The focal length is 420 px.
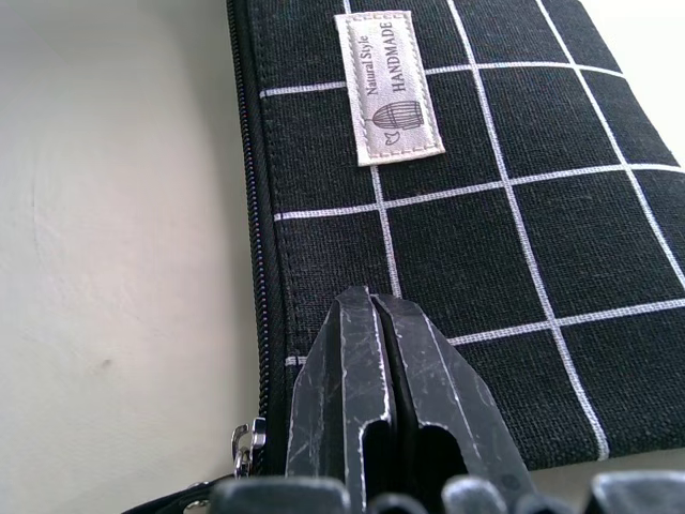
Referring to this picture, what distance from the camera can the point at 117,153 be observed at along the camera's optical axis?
132 mm

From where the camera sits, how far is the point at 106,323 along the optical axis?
11.3 cm

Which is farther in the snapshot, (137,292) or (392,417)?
(137,292)

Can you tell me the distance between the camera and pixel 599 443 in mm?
93

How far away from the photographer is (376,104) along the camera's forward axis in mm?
126

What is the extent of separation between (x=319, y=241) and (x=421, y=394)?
0.198 ft

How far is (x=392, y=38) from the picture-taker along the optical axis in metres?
0.132

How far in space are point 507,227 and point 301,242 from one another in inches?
2.21

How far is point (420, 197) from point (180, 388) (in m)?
0.081

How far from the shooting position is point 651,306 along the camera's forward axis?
10.7 centimetres

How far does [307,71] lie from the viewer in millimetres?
129

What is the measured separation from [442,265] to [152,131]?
0.321ft

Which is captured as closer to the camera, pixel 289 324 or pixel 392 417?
pixel 392 417

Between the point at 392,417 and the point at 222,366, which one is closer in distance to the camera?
the point at 392,417

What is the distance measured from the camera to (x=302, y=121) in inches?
4.89

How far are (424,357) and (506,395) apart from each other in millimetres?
43

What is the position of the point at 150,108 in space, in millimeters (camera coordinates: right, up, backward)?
(-60, 48, -135)

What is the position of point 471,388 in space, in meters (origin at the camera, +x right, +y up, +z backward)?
(0.020, -0.020, -0.064)

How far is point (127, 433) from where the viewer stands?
10.2 centimetres

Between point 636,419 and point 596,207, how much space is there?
2.21 inches

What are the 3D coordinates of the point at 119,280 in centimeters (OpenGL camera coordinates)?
(-6.1, -0.6, -11.7)
